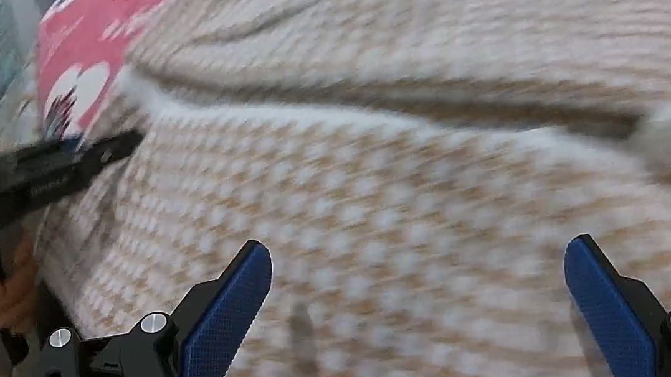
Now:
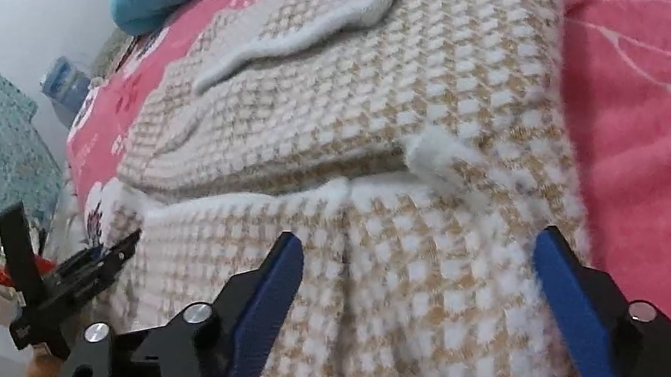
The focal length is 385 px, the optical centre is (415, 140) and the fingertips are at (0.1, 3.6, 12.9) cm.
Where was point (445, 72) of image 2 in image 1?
out of view
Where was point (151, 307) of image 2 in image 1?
[148, 234]
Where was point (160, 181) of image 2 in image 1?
[203, 73]
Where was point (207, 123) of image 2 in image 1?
[308, 19]
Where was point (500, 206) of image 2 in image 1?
out of view
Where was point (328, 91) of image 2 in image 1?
[521, 31]
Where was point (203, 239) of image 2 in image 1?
[296, 157]
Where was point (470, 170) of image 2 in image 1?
out of view
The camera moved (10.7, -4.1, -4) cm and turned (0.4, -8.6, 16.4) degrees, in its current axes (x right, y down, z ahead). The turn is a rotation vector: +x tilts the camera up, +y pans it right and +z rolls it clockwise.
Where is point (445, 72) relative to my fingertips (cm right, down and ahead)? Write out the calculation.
In image 1: out of view, so can't triangulate
Depth by eye ~ 16.3 cm
Right of the camera = (x - centre x) * depth / focal length = (445 - 415) * 16.3 / 385 = 1.3 cm
Down from the camera = (y - centre y) * depth / focal length = (72 - 140) * 16.3 / 385 = -2.9 cm
From the fingertips = (right, down, depth) - fingertips = (1.3, -2.9, 16.3) - (0.1, 3.6, 12.9) = (1.2, -6.5, 3.4) cm
Between the fingers? no
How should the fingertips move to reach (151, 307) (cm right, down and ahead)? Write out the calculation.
In image 1: (148, 234)
Lens distortion: too large to triangulate
Depth by eye ~ 21.0 cm
Right of the camera ~ -19.0 cm
Down from the camera ~ 12.0 cm
From the fingertips = (right, down, depth) - fingertips = (-19.0, 12.0, 21.0) - (0.1, 3.6, 12.9) = (-19.1, 8.4, 8.1) cm
Between the fingers? no
